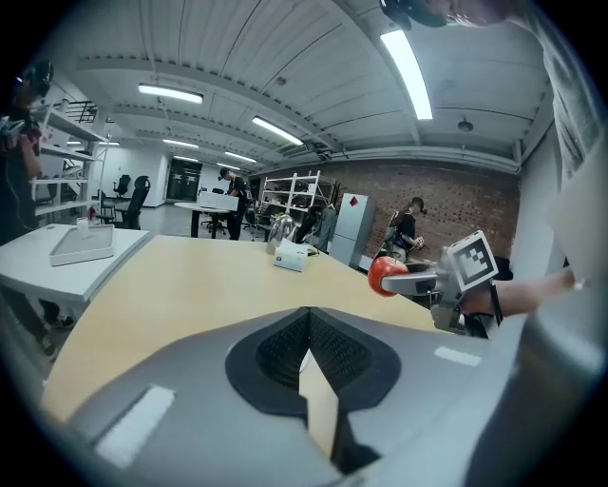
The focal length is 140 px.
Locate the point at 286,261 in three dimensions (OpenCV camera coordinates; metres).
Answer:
(-0.084, 0.090, 0.600)

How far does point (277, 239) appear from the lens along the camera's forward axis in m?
0.728

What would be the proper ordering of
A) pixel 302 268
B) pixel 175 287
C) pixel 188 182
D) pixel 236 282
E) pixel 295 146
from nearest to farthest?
pixel 175 287 < pixel 236 282 < pixel 302 268 < pixel 295 146 < pixel 188 182

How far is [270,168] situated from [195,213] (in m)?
3.972

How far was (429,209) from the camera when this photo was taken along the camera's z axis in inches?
81.80

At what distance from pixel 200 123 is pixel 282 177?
3.202 m

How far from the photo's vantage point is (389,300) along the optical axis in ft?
1.669

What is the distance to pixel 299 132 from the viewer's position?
3.046m

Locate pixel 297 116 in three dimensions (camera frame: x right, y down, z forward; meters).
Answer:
(-0.164, -2.430, 2.307)

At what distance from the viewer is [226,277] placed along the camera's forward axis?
0.428m

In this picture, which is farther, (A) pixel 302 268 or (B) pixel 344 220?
(B) pixel 344 220

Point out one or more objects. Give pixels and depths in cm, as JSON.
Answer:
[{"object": "held apple", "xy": [381, 273], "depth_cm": 24.3}]

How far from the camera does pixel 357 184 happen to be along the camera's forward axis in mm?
3190

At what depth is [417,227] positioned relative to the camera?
2.253m

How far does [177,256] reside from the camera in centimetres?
44.3

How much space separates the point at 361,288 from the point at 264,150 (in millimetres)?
5370

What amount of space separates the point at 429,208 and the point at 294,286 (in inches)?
112.62

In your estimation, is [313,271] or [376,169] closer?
[313,271]
